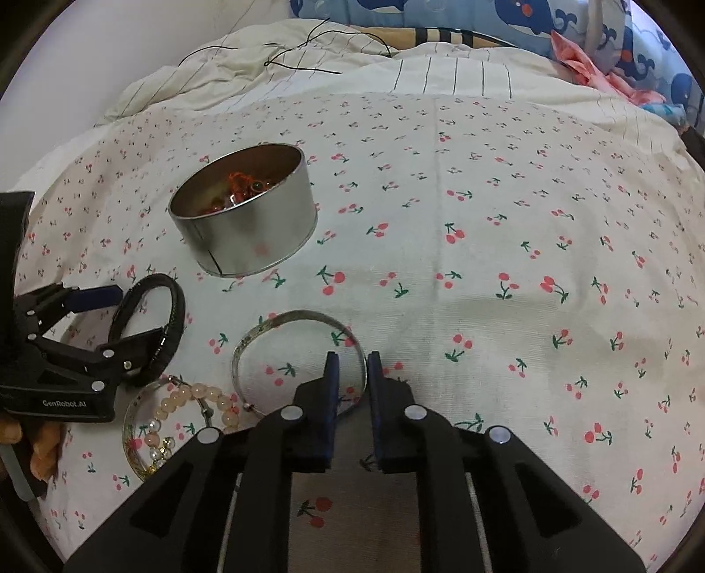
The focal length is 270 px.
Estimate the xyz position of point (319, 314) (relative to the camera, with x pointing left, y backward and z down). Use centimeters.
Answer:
(1.7, -13.3, 0.9)

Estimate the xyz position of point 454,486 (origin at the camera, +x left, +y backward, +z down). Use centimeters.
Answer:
(-2.3, -4.9, 4.5)

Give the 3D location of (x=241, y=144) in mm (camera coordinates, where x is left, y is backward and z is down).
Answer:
(135, -269, -181)

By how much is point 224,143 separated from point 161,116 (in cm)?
33.0

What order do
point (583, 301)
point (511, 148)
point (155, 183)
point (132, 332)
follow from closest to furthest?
point (583, 301), point (132, 332), point (511, 148), point (155, 183)

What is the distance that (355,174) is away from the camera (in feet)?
0.694

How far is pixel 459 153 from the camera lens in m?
0.212

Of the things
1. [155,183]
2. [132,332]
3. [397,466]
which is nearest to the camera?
[397,466]

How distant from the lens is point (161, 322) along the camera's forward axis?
14.5 cm

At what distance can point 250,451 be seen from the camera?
0.197 feet

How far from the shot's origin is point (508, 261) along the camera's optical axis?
13.3 cm

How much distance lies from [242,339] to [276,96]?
512 mm

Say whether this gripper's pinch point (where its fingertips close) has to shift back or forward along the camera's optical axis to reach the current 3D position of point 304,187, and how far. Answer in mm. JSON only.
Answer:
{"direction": "forward", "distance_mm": 30}

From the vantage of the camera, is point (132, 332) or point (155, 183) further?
point (155, 183)

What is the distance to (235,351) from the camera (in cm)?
13.0

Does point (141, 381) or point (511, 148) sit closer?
point (141, 381)

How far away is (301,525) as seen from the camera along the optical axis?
0.077 meters

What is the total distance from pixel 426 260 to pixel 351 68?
2.048 ft

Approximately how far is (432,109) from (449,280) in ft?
0.892

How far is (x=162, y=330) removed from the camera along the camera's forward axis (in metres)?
0.131

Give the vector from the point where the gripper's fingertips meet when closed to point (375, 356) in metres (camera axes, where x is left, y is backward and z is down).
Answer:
(-0.008, 0.018, -0.011)

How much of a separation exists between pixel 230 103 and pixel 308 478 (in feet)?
2.271

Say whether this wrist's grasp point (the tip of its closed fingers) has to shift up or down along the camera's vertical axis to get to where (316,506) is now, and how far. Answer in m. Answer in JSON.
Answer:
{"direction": "down", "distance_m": 0.046}

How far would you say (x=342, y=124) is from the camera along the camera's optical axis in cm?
27.8

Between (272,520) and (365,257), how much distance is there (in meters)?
0.129

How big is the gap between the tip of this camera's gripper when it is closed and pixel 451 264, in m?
0.073

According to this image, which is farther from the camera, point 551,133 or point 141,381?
point 551,133
